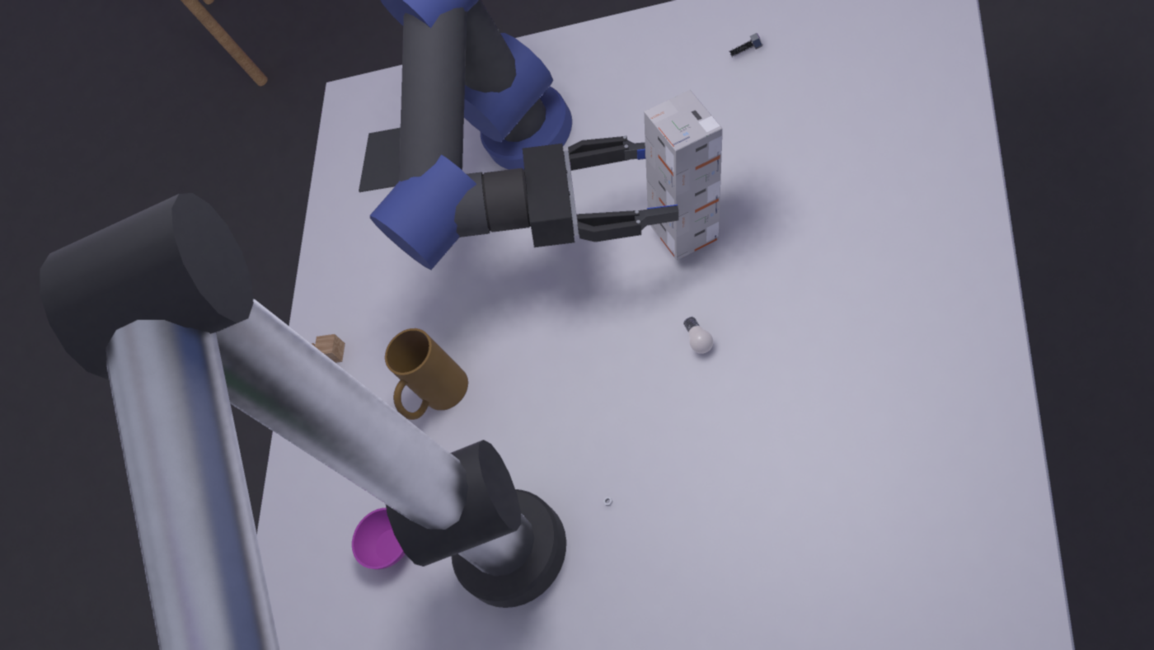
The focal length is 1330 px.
The bulb at <698, 336> has a depth from the camera of 164 cm.
Comparing how far the spot at <143, 648> and the box at <684, 171> are from the camera, the farther is the spot at <143, 648>.
Seen from the camera, the bolt at <747, 45> lies at a depth of 184 cm.
The range from the camera to the block at <330, 346> is 184 cm.
The vector from the box at <684, 171> to the block at <330, 346> has a length of 58 cm.
